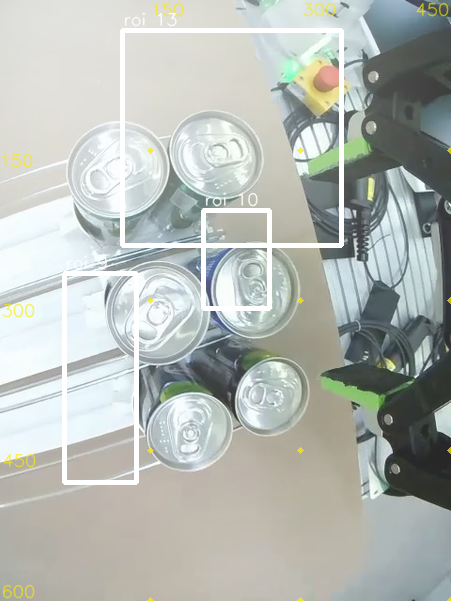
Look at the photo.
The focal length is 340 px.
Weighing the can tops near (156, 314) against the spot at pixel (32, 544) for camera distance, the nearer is the can tops near (156, 314).
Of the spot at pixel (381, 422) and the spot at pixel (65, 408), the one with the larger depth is the spot at pixel (65, 408).
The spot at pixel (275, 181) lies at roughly 33.6 cm from the camera.
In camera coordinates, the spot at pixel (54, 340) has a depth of 26.7 cm.
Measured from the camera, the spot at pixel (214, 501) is 33.0 cm away.
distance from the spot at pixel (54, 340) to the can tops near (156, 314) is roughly 16.0 cm
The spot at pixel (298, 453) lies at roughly 36.2 cm from the camera.
